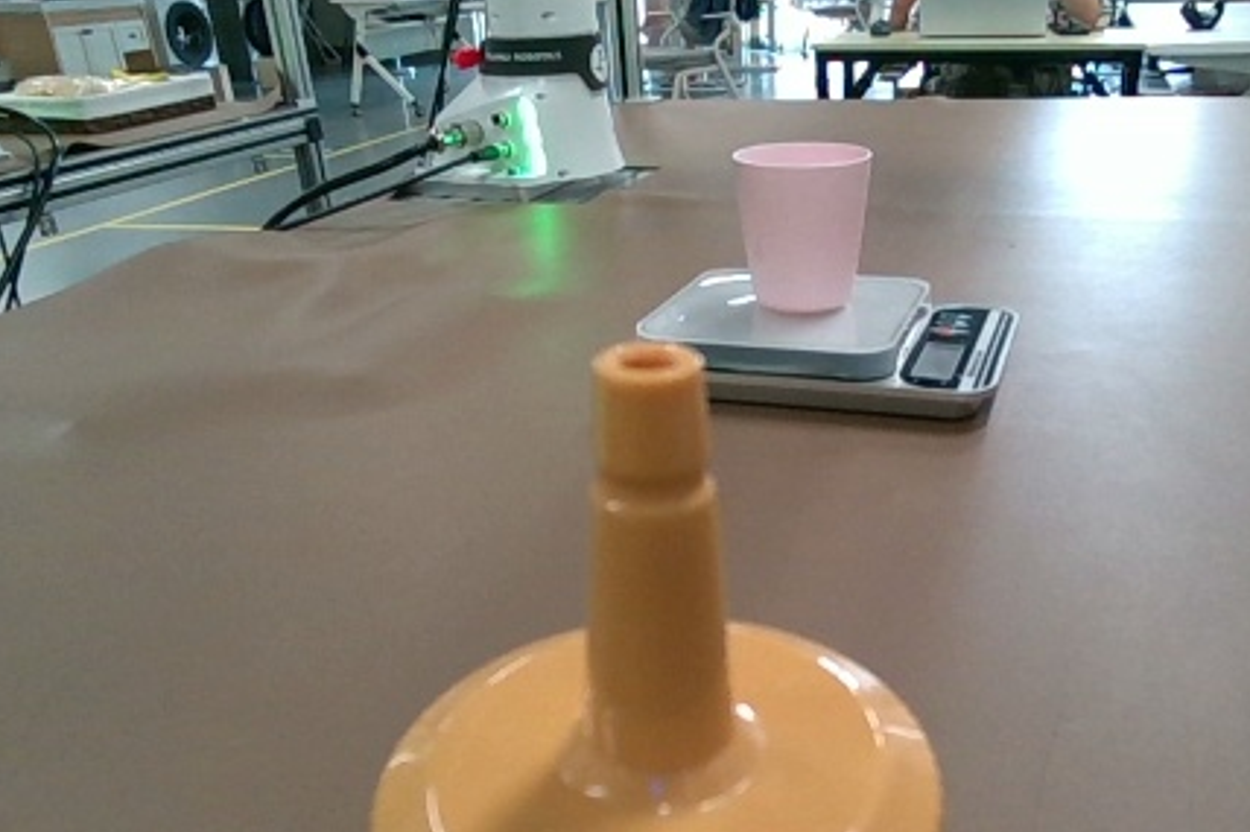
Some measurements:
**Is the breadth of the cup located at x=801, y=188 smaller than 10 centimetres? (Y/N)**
Y

